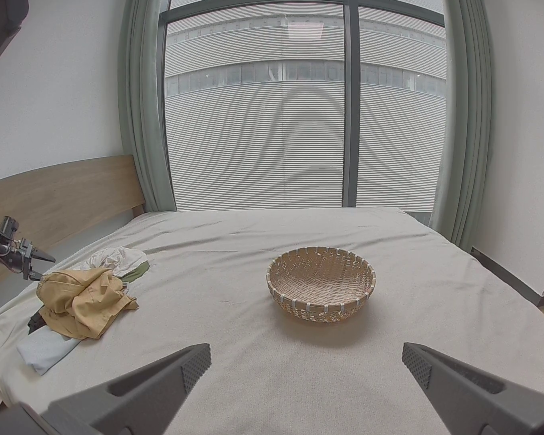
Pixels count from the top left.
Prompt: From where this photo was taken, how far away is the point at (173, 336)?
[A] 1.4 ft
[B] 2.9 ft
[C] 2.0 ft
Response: [A] 1.4 ft

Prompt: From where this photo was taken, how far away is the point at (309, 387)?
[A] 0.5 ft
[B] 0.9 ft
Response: [B] 0.9 ft

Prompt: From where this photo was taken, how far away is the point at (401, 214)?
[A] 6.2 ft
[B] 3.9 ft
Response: [B] 3.9 ft

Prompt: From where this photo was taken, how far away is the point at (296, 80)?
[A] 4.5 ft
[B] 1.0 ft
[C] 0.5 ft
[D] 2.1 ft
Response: [A] 4.5 ft

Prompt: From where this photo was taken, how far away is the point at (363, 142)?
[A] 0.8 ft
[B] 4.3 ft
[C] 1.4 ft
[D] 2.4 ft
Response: [B] 4.3 ft

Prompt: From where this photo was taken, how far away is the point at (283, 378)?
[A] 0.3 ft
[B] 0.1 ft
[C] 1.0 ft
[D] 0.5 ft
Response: [C] 1.0 ft

